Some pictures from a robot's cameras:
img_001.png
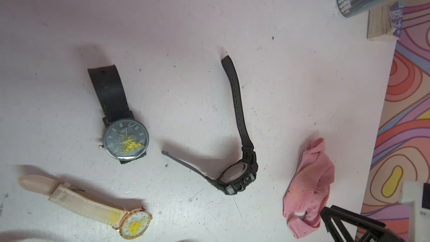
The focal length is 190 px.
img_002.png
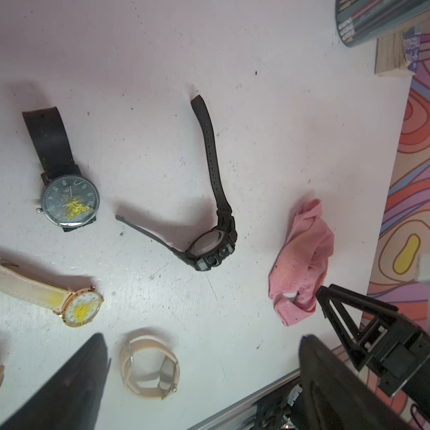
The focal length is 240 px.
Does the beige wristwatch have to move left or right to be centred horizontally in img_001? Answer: right
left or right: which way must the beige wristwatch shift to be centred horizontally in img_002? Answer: right
